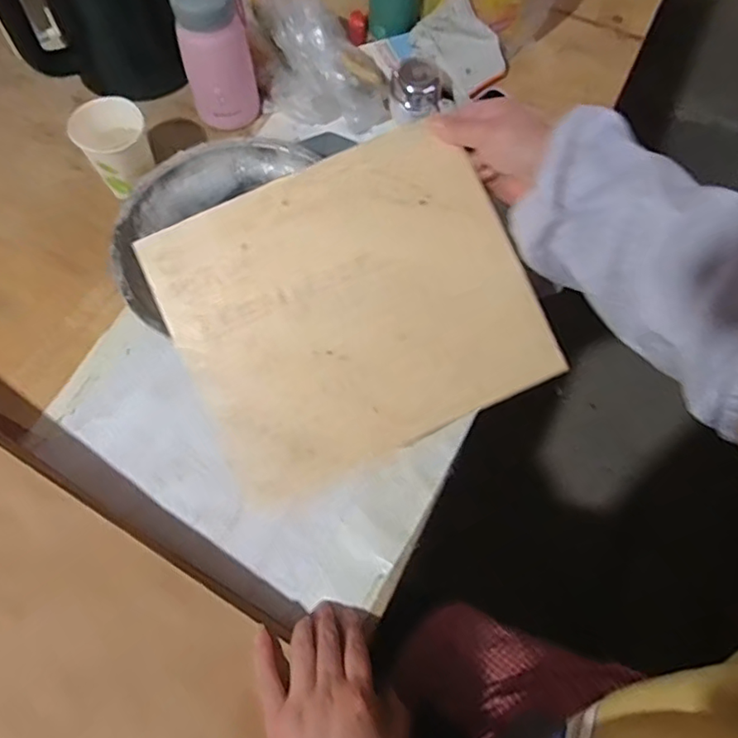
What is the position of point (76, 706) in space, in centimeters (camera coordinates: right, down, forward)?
(-20.4, 23.6, 39.1)

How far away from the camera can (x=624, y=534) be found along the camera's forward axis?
120.7 cm

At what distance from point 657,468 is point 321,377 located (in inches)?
38.18

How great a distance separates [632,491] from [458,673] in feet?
2.68

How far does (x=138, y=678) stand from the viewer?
1.314ft

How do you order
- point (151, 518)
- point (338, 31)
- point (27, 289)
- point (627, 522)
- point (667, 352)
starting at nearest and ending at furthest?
point (667, 352), point (151, 518), point (27, 289), point (338, 31), point (627, 522)

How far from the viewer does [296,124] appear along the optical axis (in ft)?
2.20

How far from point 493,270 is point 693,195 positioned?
14.8 cm

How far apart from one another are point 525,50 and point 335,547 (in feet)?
2.15

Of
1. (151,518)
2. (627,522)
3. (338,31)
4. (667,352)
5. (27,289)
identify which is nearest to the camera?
(667,352)

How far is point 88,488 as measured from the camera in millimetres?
492

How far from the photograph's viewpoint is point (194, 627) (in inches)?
16.42

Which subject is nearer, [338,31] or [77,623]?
[77,623]

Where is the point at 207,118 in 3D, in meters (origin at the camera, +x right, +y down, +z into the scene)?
(-0.188, -0.292, 0.649)

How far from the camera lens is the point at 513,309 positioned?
45.9 centimetres

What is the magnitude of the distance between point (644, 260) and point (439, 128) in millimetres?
197

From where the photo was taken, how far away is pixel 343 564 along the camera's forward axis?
0.48 metres

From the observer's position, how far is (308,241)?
1.468 ft

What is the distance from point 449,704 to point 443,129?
495 millimetres

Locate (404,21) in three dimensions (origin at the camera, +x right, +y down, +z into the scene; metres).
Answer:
(0.046, -0.441, 0.706)

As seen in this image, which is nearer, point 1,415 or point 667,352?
point 667,352

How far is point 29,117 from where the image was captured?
652 millimetres

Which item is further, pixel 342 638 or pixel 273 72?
pixel 273 72
